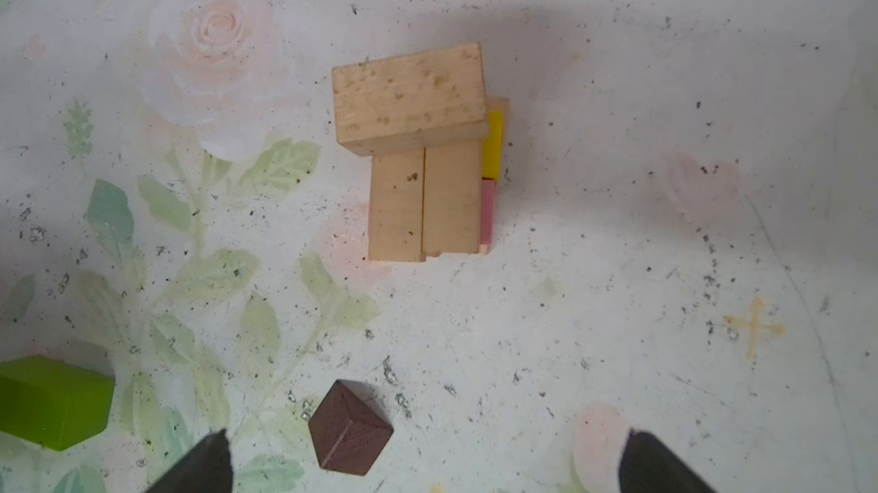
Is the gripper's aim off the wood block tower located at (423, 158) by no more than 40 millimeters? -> yes
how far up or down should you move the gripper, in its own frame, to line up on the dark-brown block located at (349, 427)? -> down: 102 millimeters
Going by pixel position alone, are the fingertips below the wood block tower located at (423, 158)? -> yes
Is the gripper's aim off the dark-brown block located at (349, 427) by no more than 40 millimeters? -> no
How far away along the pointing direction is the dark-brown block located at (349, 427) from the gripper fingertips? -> 88 millimeters
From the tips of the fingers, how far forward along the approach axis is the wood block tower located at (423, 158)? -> 122 millimeters
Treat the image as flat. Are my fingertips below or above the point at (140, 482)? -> above
